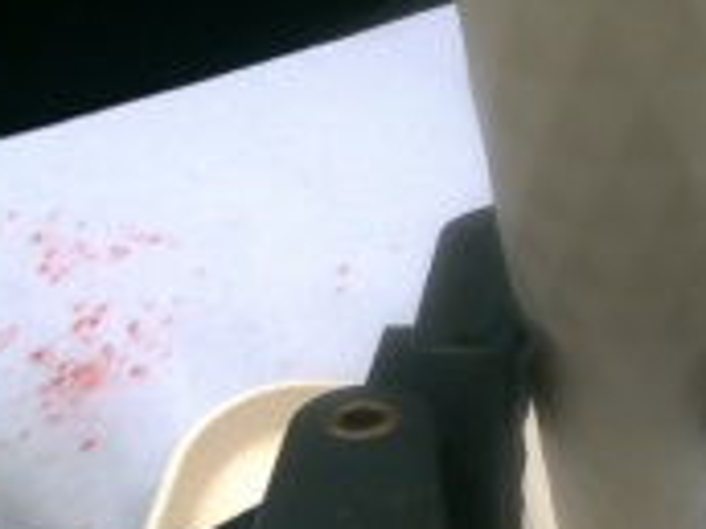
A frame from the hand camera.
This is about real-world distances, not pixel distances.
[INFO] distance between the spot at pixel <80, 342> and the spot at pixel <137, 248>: 6 centimeters.
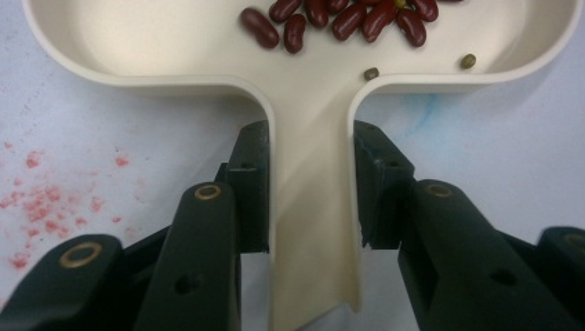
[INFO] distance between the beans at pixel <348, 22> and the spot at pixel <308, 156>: 5 centimeters.
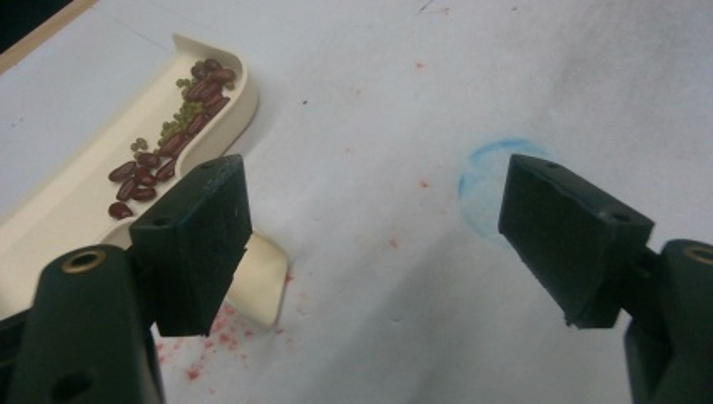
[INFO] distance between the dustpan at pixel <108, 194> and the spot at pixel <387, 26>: 19 centimeters.
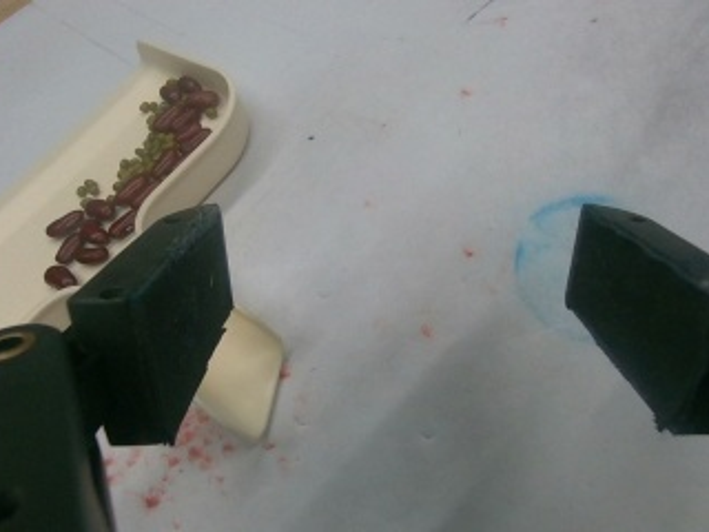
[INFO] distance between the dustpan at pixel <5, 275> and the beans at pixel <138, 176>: 7 centimeters.
